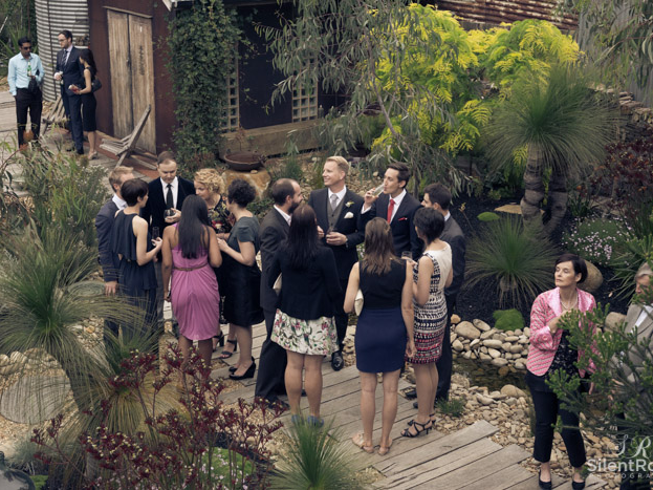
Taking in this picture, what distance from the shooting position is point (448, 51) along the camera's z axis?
32.7ft

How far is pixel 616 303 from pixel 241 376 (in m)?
4.33

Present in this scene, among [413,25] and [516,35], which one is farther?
[516,35]

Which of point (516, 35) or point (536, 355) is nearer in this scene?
point (536, 355)

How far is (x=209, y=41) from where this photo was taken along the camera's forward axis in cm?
1231

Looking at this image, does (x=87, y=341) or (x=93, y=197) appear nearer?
(x=87, y=341)

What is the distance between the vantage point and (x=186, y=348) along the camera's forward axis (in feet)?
22.5

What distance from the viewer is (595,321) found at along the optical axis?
3920 mm

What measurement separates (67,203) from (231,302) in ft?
7.79

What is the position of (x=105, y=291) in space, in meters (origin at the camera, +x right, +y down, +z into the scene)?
(-1.84, 0.38, 7.00)

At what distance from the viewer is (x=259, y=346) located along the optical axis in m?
7.99

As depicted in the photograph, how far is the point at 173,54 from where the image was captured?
12412 millimetres

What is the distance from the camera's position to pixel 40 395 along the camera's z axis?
5.76 m

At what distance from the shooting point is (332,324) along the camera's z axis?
6.24m

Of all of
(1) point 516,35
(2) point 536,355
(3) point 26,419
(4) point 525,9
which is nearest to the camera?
(2) point 536,355

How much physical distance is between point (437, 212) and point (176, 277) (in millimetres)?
2203

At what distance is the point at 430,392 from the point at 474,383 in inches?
70.7

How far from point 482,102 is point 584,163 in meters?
1.82

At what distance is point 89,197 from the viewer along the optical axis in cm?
984

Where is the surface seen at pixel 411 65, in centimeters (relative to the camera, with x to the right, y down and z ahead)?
(116, -245, 1151)

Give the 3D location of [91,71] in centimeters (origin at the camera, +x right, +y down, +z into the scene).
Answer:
(-371, -273, 1329)

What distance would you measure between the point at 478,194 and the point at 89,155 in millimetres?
6323

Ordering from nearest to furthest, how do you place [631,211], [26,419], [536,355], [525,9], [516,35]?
1. [536,355]
2. [26,419]
3. [631,211]
4. [516,35]
5. [525,9]
